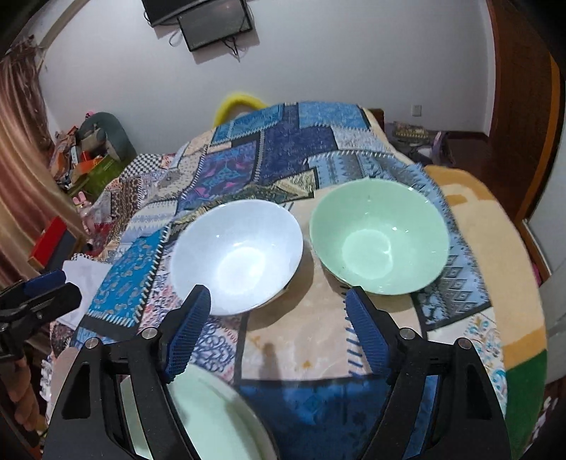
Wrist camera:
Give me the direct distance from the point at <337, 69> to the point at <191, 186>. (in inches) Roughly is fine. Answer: Close to 47 in.
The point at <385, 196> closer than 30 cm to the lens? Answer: Yes.
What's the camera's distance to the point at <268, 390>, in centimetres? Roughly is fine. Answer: It's 15 cm away.
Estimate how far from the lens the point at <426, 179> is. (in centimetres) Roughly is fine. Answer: About 24 cm from the camera.
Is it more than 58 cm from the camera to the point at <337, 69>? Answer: Yes.
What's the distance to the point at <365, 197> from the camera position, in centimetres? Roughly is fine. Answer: That's 24 cm.
